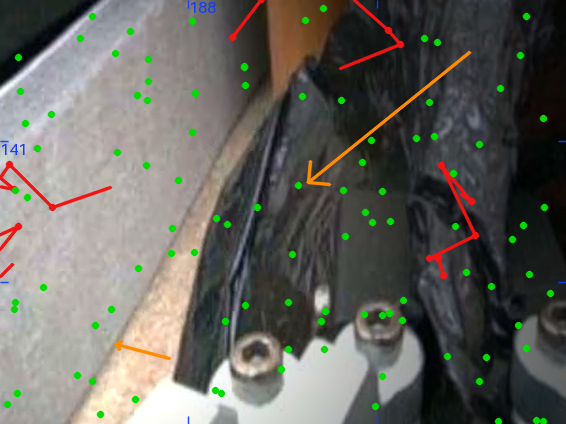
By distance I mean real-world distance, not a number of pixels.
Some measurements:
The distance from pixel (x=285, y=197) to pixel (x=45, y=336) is 33.6 centimetres.
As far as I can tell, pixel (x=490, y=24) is 10.8 centimetres from the camera.
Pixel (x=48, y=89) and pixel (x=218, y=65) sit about 23.1 centimetres from each other.
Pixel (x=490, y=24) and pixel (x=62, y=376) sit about 41.7 centimetres from each other.
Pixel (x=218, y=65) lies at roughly 63.3 centimetres from the camera.
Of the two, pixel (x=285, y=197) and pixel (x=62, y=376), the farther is pixel (x=62, y=376).
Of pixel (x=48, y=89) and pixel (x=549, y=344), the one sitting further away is pixel (x=48, y=89).
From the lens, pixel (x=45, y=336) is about 43.9 centimetres away.
